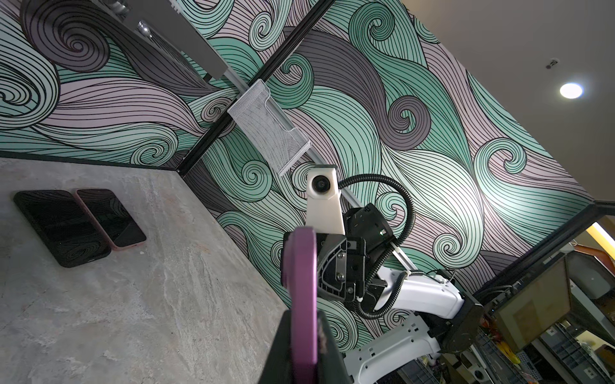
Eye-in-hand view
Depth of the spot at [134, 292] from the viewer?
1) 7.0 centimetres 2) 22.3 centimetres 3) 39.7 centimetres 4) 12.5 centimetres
3
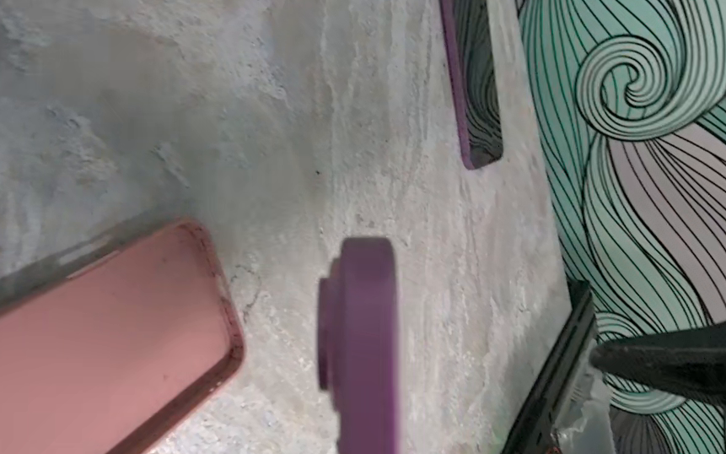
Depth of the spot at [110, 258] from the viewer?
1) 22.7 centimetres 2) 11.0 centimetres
1
